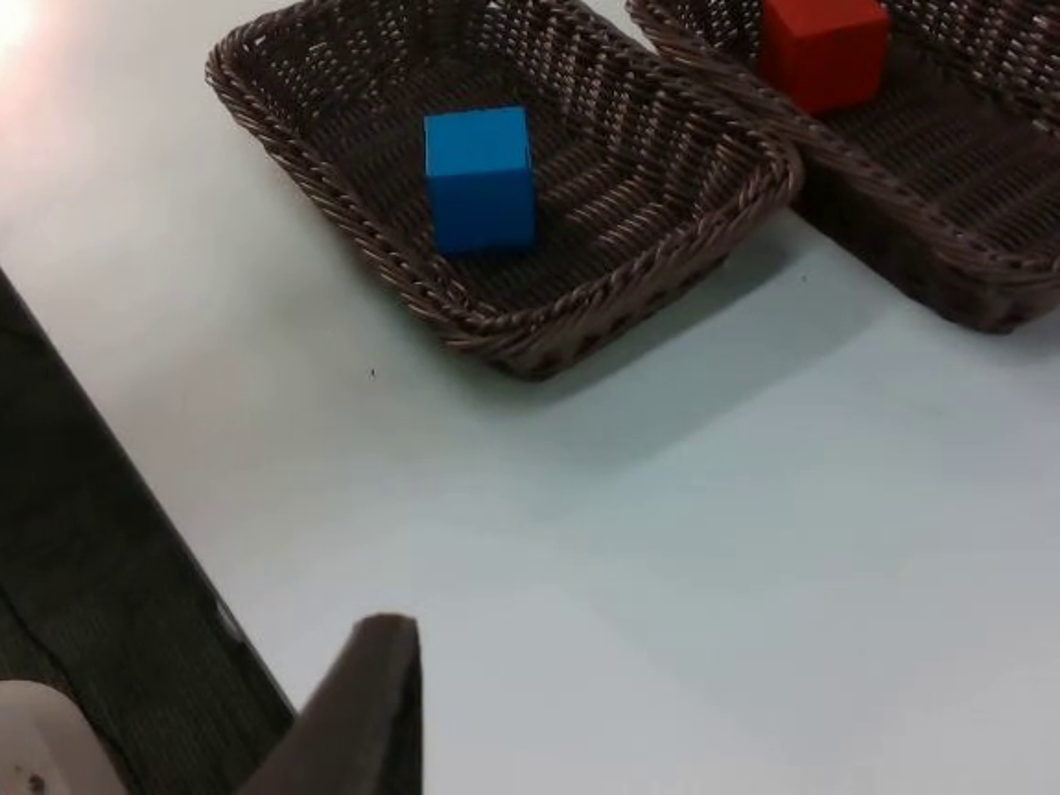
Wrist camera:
Is the blue cube at (480, 181) narrow enough for the jaws at an opening of 0.03m?
(A) Yes
(B) No
(B) No
To bring the red cube at (824, 39) to the blue cube at (480, 181), is the motion to the right or to the left in the image?
(A) right
(B) left
(B) left
For the blue cube at (480, 181) to reach the red cube at (824, 39), which vertical direction in the image does it need to move?
(A) up
(B) down
(A) up
